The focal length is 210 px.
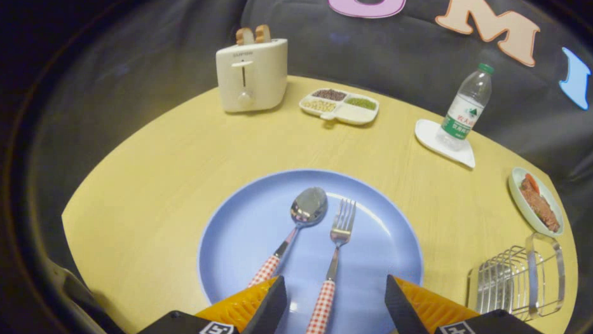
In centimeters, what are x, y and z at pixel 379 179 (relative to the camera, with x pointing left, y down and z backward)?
(-11.5, 1.7, -27.4)

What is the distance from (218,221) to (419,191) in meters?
0.261

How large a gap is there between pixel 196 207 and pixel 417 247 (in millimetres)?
265

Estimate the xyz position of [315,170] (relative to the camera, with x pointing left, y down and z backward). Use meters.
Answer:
(-0.022, 0.004, -0.240)

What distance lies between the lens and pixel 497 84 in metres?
0.342

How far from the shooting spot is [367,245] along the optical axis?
188mm

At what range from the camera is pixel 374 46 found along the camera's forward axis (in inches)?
20.07

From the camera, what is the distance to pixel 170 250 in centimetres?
20.4

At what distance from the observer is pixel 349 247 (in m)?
0.189

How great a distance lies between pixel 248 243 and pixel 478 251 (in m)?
0.288

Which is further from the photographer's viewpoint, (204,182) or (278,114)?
(278,114)

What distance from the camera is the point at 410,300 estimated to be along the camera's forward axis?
0.081 m

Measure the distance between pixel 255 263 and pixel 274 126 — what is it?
27.2 centimetres

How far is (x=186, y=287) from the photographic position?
0.169 meters

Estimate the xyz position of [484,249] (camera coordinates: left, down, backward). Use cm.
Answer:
(-24.7, 11.7, -17.0)

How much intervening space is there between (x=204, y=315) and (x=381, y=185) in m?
0.260

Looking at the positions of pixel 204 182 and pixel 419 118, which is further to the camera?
pixel 419 118

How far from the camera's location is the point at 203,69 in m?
0.694

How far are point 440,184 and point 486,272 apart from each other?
0.574ft

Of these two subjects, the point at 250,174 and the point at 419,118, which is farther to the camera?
the point at 419,118

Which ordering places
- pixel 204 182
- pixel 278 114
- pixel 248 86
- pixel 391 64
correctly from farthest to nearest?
1. pixel 391 64
2. pixel 278 114
3. pixel 248 86
4. pixel 204 182

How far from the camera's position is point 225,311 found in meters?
0.083

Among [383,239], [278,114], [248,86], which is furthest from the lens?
[278,114]
